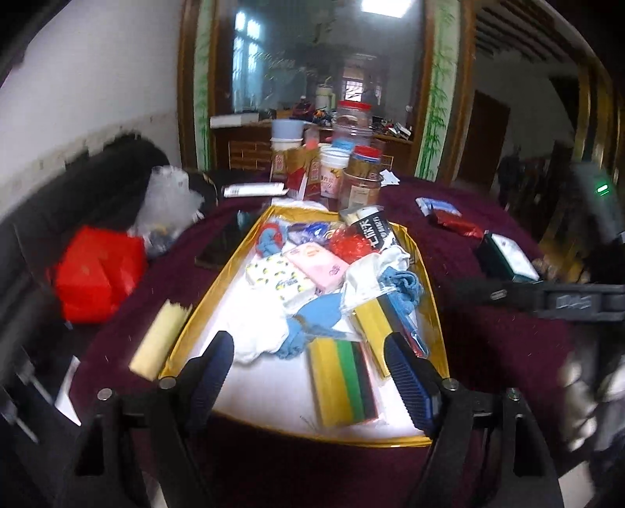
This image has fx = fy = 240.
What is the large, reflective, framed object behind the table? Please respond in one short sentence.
It is a mirror.
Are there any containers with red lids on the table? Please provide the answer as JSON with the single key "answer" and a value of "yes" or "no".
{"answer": "yes"}
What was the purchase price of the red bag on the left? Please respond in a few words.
The photo cannot show that.
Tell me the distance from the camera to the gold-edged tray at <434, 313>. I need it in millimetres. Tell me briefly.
It's about 222 mm away.
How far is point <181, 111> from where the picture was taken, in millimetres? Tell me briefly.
Depth: 1139 mm.
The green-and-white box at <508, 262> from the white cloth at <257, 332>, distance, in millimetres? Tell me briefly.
It comes to 384 mm.
